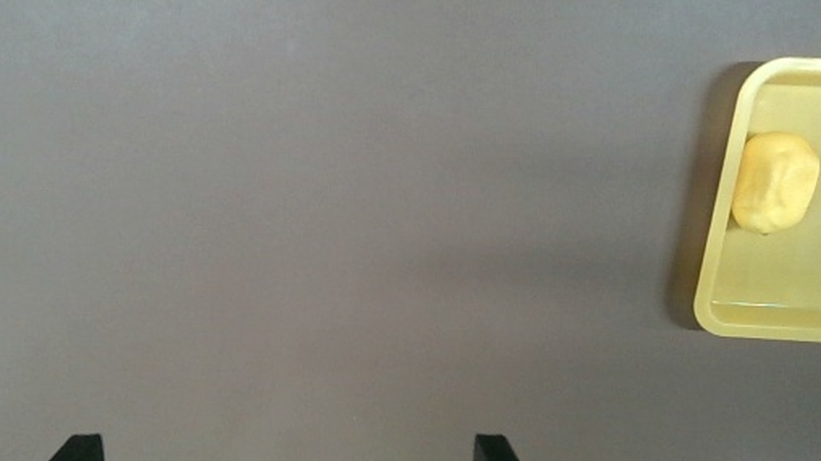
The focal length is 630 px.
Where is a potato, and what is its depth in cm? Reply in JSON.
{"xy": [779, 172], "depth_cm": 53.8}
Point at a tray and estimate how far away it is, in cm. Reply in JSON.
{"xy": [771, 285], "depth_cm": 61.0}
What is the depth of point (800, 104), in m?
0.562
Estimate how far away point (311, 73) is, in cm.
59.0
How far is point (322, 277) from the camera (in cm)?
64.1
